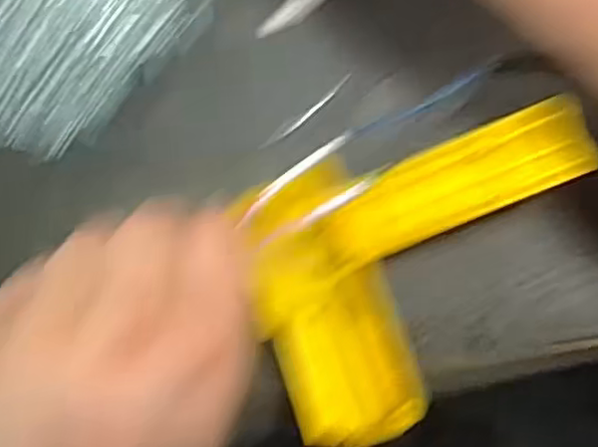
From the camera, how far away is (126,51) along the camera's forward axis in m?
0.334

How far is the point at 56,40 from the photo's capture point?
335mm

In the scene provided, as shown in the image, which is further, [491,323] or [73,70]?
[73,70]

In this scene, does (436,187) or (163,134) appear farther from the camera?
(163,134)

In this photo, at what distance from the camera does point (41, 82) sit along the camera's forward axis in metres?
0.336

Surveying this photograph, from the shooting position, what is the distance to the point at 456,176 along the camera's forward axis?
10.89 inches

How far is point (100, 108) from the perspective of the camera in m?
0.333

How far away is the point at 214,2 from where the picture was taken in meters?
0.329

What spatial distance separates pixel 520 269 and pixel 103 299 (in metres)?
0.185

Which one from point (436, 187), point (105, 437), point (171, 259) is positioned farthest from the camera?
point (436, 187)

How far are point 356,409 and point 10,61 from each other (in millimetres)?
237

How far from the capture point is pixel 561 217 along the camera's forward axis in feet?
0.955

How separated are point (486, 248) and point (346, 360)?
80 mm

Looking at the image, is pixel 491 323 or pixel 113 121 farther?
pixel 113 121

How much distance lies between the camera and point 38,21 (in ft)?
1.099

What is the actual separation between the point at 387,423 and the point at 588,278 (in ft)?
0.356

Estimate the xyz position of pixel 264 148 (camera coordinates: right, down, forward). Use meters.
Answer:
(-0.017, -0.036, 0.324)

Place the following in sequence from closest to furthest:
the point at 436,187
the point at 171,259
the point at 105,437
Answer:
the point at 105,437 < the point at 171,259 < the point at 436,187

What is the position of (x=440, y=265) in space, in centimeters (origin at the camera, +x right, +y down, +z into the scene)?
(6.3, 1.9, 29.4)

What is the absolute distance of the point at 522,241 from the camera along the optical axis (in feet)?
0.964

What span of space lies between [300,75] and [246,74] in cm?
2.7

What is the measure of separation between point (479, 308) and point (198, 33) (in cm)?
18.9

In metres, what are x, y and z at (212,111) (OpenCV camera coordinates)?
(-0.042, -0.055, 0.329)
